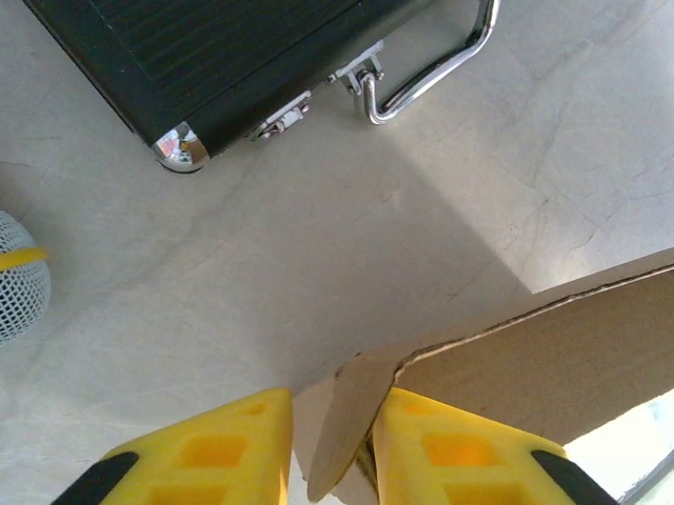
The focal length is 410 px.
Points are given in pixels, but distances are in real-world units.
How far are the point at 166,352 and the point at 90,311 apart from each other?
4.1 centimetres

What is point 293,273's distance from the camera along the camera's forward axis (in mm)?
228

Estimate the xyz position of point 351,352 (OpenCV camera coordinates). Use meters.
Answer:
(0.012, 0.059, 0.247)

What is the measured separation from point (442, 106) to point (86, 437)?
263mm

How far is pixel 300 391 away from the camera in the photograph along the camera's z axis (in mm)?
238

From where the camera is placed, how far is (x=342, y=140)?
22.9 cm

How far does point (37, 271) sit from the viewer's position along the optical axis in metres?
0.158

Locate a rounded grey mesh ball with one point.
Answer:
(17,279)

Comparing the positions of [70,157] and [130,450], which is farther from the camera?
[70,157]

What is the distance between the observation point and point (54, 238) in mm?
186

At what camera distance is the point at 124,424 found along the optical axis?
0.676 ft

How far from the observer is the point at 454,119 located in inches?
9.96

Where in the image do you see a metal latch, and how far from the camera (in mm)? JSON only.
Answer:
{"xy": [284, 114], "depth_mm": 167}

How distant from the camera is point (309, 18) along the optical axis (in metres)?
0.151

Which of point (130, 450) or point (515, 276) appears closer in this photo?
point (130, 450)

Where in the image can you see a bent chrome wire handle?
(441,63)

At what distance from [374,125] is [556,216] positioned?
15.5 cm

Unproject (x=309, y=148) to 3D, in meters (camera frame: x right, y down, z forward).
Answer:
(-0.012, -0.057, 0.223)

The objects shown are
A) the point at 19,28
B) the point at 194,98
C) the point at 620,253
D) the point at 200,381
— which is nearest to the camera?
the point at 194,98

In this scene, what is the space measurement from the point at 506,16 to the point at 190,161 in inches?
8.91
